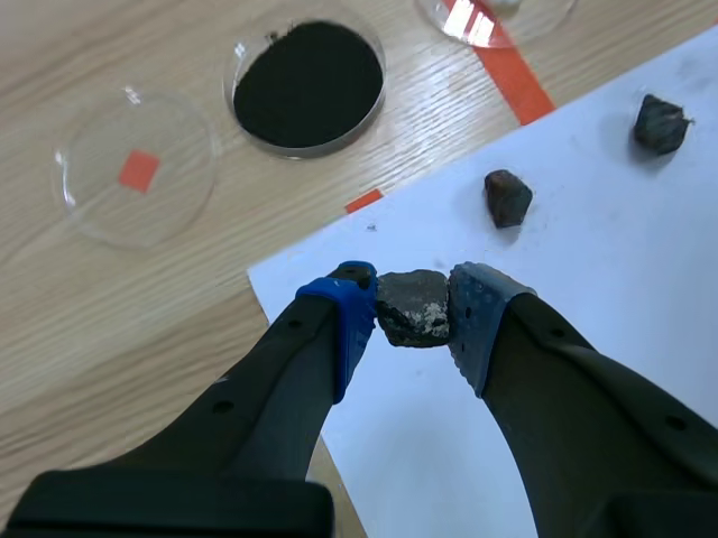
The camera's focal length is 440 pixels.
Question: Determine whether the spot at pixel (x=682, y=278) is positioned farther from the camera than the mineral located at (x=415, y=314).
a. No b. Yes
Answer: b

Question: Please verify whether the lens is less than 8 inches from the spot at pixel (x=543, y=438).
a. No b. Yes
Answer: b

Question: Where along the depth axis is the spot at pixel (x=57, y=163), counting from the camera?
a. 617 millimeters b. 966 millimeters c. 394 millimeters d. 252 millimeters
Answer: d

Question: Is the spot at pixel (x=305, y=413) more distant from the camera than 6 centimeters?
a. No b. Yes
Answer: b

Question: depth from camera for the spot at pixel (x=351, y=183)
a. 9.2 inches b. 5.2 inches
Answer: a

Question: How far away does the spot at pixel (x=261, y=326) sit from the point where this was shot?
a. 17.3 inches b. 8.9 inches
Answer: b

